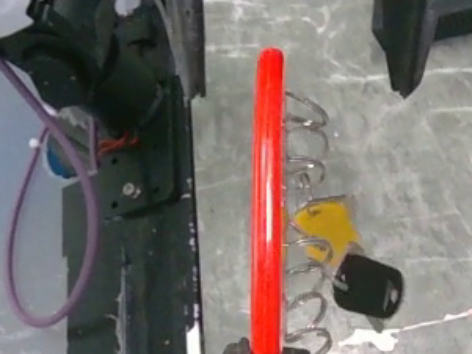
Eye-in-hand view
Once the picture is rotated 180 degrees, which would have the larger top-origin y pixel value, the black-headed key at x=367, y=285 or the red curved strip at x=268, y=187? the red curved strip
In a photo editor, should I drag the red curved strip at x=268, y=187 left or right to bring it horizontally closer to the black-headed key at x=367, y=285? right
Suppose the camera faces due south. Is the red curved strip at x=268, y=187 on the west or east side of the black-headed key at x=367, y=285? east
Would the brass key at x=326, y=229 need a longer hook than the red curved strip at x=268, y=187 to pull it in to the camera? yes
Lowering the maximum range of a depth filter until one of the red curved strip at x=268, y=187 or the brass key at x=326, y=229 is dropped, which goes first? the brass key
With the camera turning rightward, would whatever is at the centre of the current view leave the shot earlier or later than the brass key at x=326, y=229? earlier
